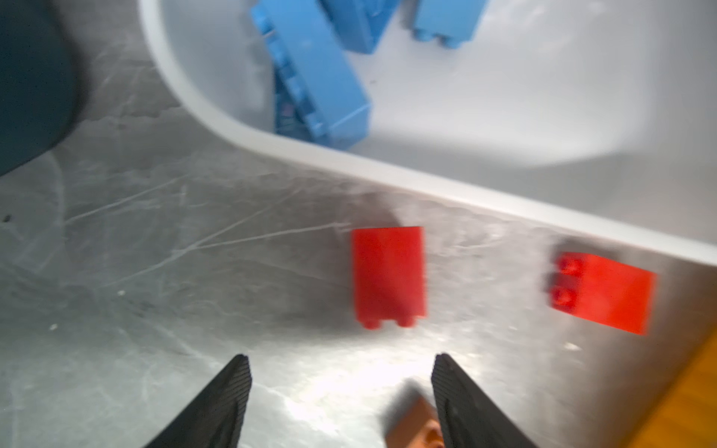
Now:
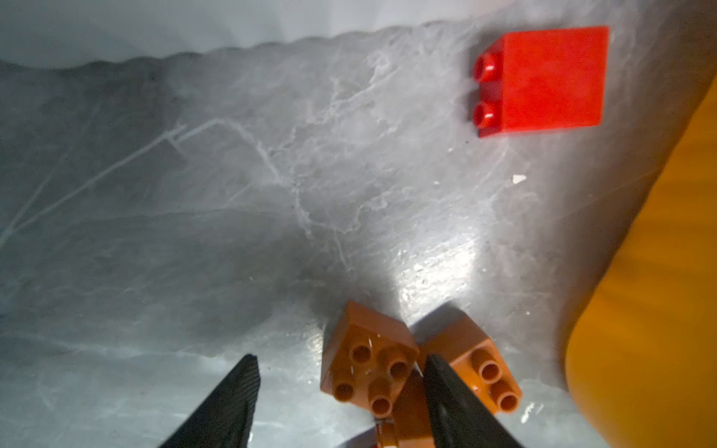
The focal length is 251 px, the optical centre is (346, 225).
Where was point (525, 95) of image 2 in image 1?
[594, 297]
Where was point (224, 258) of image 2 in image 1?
[339, 325]
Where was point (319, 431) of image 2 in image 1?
out of view
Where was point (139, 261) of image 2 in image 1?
[275, 304]
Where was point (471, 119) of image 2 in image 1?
[548, 292]
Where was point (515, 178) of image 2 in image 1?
[570, 346]
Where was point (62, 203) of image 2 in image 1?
[241, 242]
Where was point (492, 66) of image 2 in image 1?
[575, 268]
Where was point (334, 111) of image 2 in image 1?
[454, 251]
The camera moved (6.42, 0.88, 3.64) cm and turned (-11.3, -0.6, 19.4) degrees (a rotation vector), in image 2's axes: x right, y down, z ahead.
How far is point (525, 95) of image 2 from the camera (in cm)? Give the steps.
Match in image 1: (594, 297)
Lens distortion: small, but non-square pixels can throw off triangulation
Depth ≈ 9.1 cm
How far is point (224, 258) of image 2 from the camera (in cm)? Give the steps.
Match in image 1: (339, 325)
Lens distortion: small
Corrected for the turn = (339, 325) rotated by (11.3, 0.6, -19.4) degrees = (366, 269)
Parallax in x = 366 - 224 = 142 px
Pixels from centre = 366 - 346 = 20 px
Depth = (focal length × move right - pixels from centre × move ahead) / parallax = (251 × 6.42 - 20 × 3.64) / 142 = (1611.42 - 72.8) / 142 = 1538.62 / 142 = 10.8 cm
